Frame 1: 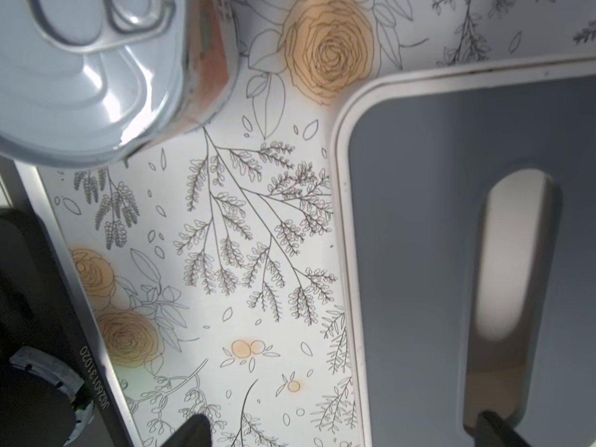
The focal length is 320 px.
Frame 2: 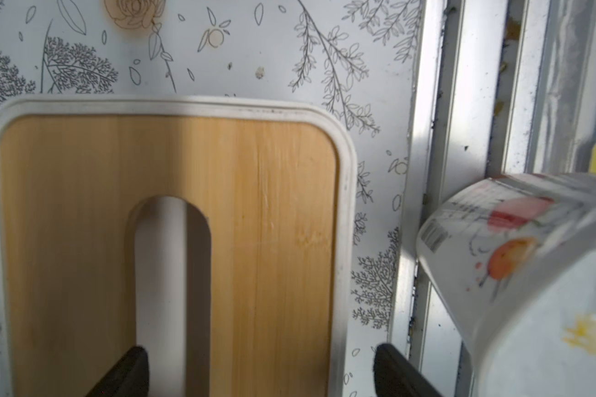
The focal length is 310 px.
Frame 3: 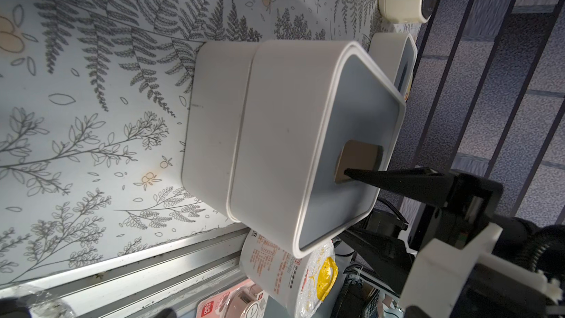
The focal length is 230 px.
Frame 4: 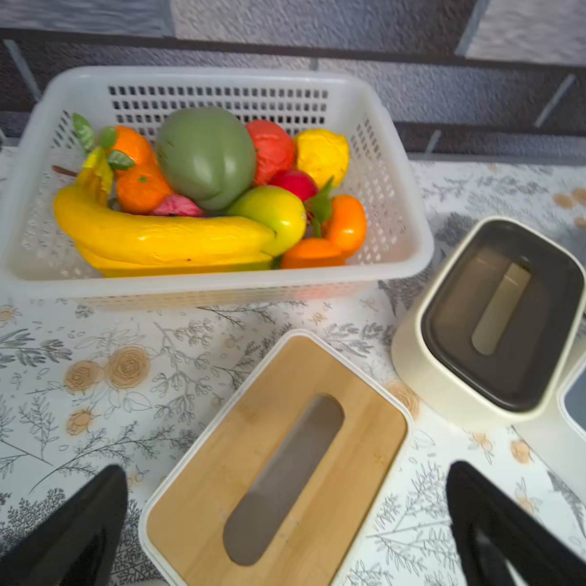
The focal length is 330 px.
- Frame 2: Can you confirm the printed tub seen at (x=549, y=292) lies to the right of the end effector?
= Yep
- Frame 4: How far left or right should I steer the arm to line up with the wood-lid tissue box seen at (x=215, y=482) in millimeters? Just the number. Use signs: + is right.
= -46
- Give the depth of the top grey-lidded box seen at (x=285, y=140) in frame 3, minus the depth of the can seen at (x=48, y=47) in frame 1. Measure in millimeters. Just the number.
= 52
